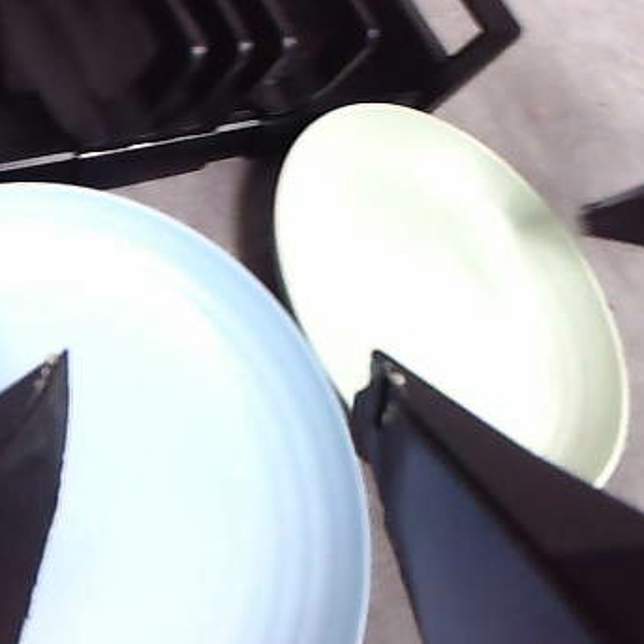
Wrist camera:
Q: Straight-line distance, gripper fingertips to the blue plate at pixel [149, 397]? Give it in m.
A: Approx. 0.191 m.
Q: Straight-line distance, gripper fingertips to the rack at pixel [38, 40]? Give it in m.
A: Approx. 0.249 m.
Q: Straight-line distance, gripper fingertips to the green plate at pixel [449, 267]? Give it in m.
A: Approx. 0.326 m.
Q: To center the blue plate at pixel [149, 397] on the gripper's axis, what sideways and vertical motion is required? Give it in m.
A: Left 0.026 m and down 0.101 m.
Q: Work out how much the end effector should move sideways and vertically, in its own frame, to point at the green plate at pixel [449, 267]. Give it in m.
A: Right 0.115 m and down 0.106 m.
